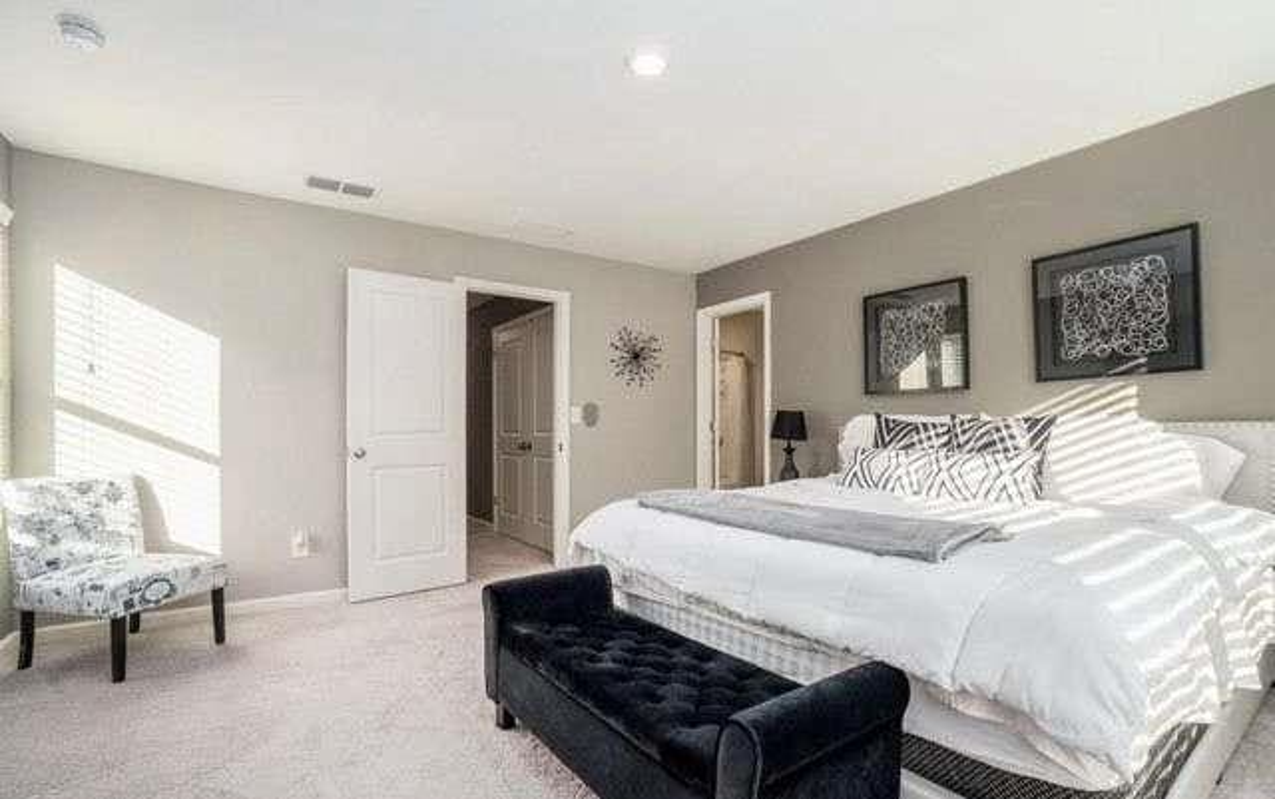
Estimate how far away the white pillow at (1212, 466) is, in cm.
260.4
